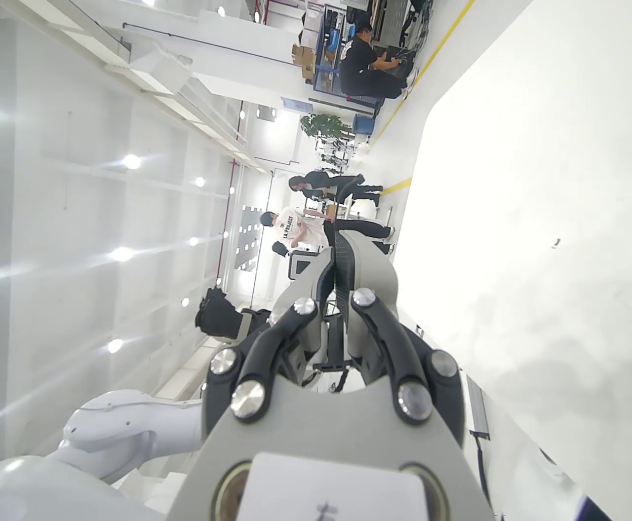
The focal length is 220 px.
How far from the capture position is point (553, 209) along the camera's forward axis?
0.254 metres

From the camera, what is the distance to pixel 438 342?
0.411 m

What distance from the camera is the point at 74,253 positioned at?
12.279 feet

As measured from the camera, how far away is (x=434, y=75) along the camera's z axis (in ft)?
7.875

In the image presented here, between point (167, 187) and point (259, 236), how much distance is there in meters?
2.787

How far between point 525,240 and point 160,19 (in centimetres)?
673.4

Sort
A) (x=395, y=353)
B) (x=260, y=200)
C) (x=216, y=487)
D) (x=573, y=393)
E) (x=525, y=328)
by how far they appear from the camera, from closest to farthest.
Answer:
1. (x=216, y=487)
2. (x=395, y=353)
3. (x=573, y=393)
4. (x=525, y=328)
5. (x=260, y=200)

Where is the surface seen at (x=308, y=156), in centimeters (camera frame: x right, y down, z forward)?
(-86.1, -280.7, 708.2)

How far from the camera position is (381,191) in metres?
3.668

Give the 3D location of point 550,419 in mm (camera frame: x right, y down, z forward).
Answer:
(215, 175, 219)

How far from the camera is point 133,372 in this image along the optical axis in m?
4.928

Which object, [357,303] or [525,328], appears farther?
[525,328]

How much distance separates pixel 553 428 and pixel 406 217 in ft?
1.753

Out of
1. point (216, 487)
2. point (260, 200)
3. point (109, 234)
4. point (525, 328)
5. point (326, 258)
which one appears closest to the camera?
point (216, 487)

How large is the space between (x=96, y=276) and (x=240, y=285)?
3600mm

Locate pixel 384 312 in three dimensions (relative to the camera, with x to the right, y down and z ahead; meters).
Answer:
(0.018, 0.025, 0.080)

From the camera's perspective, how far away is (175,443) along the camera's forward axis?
40.5 cm

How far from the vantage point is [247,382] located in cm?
6.0

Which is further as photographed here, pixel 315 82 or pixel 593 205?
pixel 315 82

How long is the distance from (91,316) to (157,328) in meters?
1.539

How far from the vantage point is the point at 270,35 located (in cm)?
440.8

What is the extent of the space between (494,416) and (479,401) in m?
0.075

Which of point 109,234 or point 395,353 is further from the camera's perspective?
point 109,234
